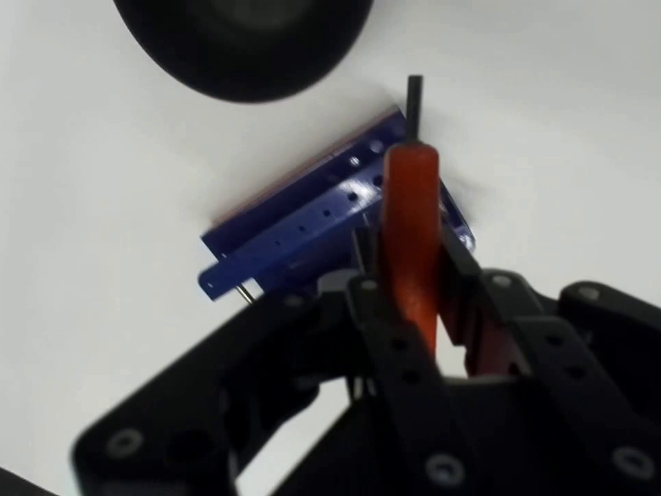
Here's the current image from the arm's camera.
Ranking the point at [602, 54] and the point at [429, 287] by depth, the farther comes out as the point at [602, 54].
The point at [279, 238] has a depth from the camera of 39.5 cm.
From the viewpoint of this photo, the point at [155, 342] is 52.5 cm away.
